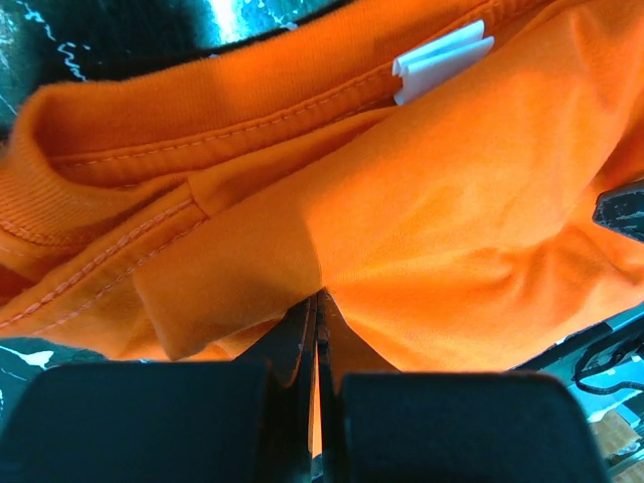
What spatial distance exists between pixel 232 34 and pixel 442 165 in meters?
0.063

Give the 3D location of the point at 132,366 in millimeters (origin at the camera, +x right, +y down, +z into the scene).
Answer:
(-17, 11, 34)

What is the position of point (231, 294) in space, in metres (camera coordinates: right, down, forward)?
(-0.024, 0.013, 0.103)

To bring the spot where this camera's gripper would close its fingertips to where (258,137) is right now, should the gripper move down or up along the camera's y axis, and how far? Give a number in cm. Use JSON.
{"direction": "up", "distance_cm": 4.7}

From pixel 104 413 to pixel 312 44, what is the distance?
3.58 inches

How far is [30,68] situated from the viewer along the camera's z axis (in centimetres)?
7.9

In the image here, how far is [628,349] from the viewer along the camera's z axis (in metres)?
0.433

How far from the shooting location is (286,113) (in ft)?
0.333

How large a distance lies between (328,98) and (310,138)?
0.012 meters

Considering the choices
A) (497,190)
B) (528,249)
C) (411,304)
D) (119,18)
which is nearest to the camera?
(119,18)

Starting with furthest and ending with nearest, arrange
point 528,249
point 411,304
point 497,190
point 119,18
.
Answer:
1. point 528,249
2. point 411,304
3. point 497,190
4. point 119,18

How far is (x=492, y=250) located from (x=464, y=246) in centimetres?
3.0

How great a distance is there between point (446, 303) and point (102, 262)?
13.2cm

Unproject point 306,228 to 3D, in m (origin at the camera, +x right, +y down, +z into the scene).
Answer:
(-0.004, -0.004, 0.101)

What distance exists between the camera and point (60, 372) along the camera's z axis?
0.110 feet

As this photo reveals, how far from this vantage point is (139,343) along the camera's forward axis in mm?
119

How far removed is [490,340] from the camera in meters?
0.201

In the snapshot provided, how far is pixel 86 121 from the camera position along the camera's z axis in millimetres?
86

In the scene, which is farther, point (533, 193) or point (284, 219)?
point (533, 193)

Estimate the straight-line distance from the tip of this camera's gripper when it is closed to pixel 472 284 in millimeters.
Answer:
71

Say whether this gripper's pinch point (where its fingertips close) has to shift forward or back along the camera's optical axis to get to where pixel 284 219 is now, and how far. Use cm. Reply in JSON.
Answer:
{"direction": "back", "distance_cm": 5.0}

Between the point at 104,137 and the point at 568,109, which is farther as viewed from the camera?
the point at 568,109

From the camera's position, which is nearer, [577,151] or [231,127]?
[231,127]

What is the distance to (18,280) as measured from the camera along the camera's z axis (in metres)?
0.098

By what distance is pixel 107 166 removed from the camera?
0.301 ft

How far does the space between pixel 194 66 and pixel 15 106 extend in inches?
1.50

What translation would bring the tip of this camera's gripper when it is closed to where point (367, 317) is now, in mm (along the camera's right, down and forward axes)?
(19, 8, 1)
